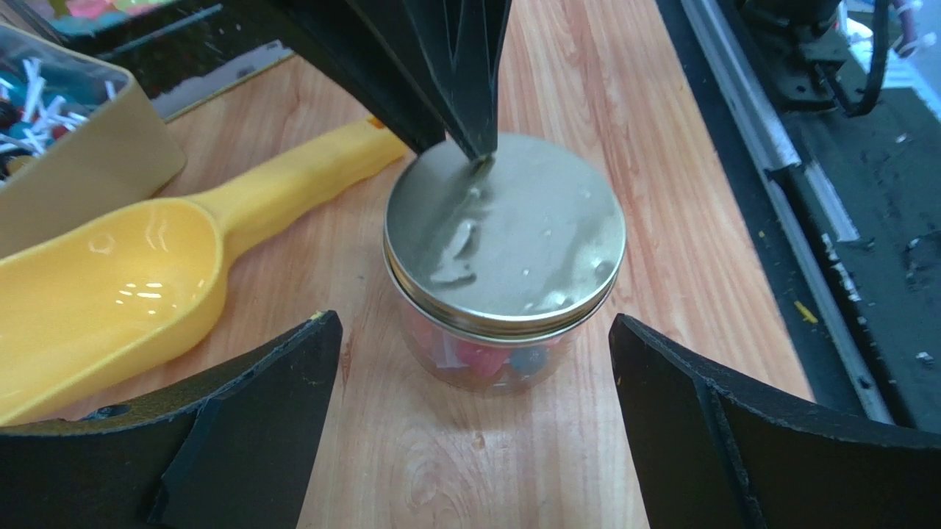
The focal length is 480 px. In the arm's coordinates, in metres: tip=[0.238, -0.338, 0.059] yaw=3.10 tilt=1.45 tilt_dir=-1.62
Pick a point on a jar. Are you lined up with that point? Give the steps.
Jar: at (473, 322)
Spot straight below the gripper: (474, 329)
Offset right in the image: about 0.000 m
Offset up in the image: about -0.001 m
Image right, in the arm's axes = (cos(yaw), sin(yaw)) = (cos(3.10), sin(3.10)) = (-0.999, 0.042)
Image up, in the arm's axes = (-sin(yaw), cos(yaw)) = (-0.042, -0.999)
Move = offset right * image right + offset up * image up = 0.000 * (-0.999, 0.042) + (-0.001) * (-0.042, -0.999) = (0.000, 0.001) m
Goal = tip + move = (0.238, -0.338) + (0.000, 0.001) = (0.238, -0.337) m
Distance to move = sqrt(0.000^2 + 0.001^2) = 0.001 m
Lined up (within 0.02 m)? 0.001 < 0.02, so yes
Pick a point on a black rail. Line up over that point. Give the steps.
Black rail: at (829, 275)
Spot straight below the gripper: (474, 329)
Offset right in the image: about 0.184 m
Offset up in the image: about 0.066 m
Image right, in the arm's axes = (cos(yaw), sin(yaw)) = (cos(3.10), sin(3.10)) = (-0.999, 0.042)
Image up, in the arm's axes = (-sin(yaw), cos(yaw)) = (-0.042, -0.999)
Move = offset right * image right + offset up * image up = 0.184 * (-0.999, 0.042) + 0.066 * (-0.042, -0.999) = (-0.187, -0.058) m
Goal = tip + move = (0.238, -0.338) + (-0.187, -0.058) = (0.051, -0.396) m
Distance to move = sqrt((-0.187)^2 + (-0.058)^2) = 0.196 m
Lined up before the move (within 0.02 m)? 0.196 >= 0.02, so no
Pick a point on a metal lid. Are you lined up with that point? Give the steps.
Metal lid: at (505, 231)
Spot straight below the gripper: (474, 329)
Offset right in the image: about 0.010 m
Offset up in the image: about 0.029 m
Image right, in the arm's axes = (cos(yaw), sin(yaw)) = (cos(3.10), sin(3.10)) = (-0.999, 0.042)
Image up, in the arm's axes = (-sin(yaw), cos(yaw)) = (-0.042, -0.999)
Move = offset right * image right + offset up * image up = 0.010 * (-0.999, 0.042) + 0.029 * (-0.042, -0.999) = (-0.011, -0.029) m
Goal = tip + move = (0.238, -0.338) + (-0.011, -0.029) = (0.227, -0.367) m
Distance to move = sqrt((-0.011)^2 + (-0.029)^2) = 0.031 m
Lined up (within 0.02 m)? 0.031 >= 0.02, so no
